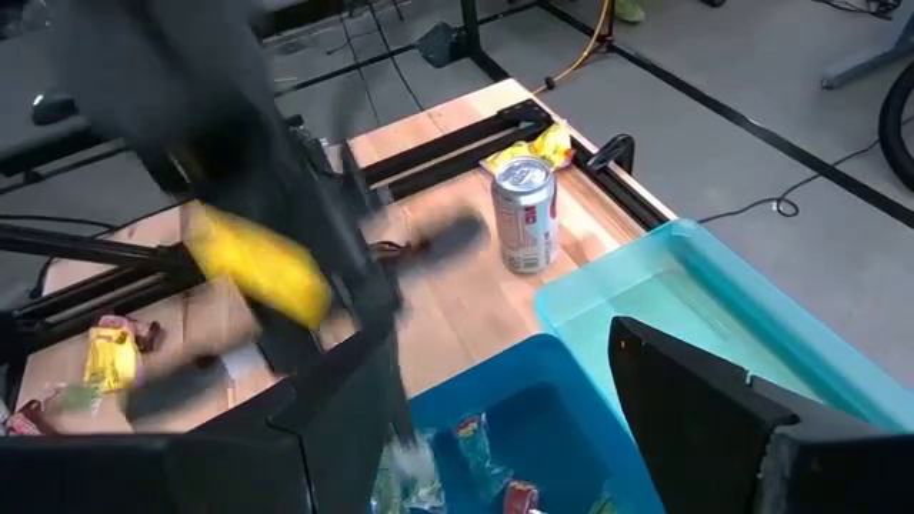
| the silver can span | 5 inches |
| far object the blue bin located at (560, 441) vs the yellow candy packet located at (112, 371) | the yellow candy packet |
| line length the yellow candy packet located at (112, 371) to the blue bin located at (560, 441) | 19 inches |
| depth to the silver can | 18 inches |
